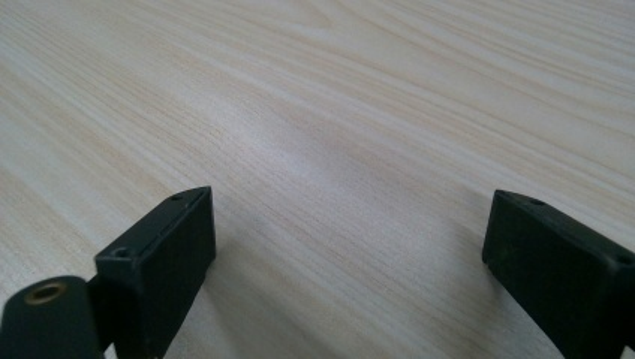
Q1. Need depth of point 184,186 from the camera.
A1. About 11.4 cm.

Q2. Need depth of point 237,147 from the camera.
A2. About 12.1 cm.

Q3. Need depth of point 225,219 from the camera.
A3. About 10.8 cm.

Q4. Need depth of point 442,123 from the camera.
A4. About 12.7 cm.

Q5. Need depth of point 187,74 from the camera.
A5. About 13.9 cm.

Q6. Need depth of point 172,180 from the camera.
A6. About 11.5 cm.

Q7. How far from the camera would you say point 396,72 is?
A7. About 13.9 cm.

